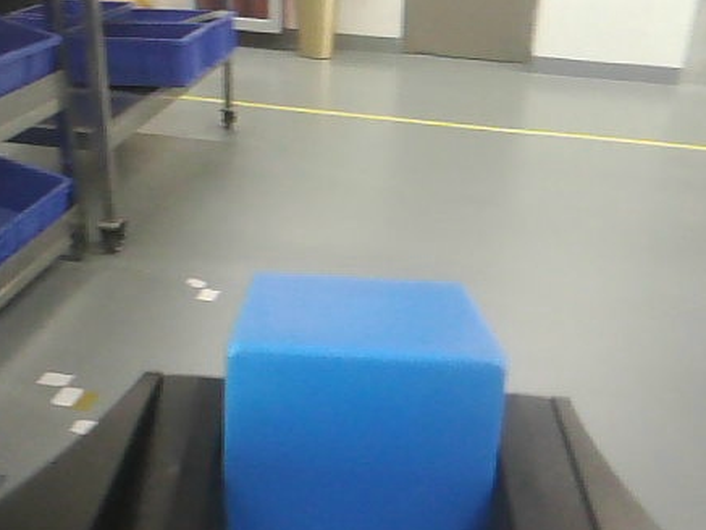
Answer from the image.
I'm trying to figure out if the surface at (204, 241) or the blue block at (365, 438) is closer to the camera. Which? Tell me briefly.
The blue block at (365, 438), I think.

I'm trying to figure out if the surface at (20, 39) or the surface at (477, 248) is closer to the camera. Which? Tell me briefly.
The surface at (20, 39), I think.

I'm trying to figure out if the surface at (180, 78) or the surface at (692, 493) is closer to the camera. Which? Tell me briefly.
The surface at (692, 493), I think.

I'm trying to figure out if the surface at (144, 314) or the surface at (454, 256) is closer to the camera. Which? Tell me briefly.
The surface at (144, 314), I think.

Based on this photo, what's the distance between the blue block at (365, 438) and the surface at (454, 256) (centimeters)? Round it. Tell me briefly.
They're about 249 cm apart.

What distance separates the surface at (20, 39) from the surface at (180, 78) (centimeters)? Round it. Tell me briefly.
About 87 cm.

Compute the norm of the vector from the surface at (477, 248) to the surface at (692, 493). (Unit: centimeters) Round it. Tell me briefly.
Somewhere around 116 cm.

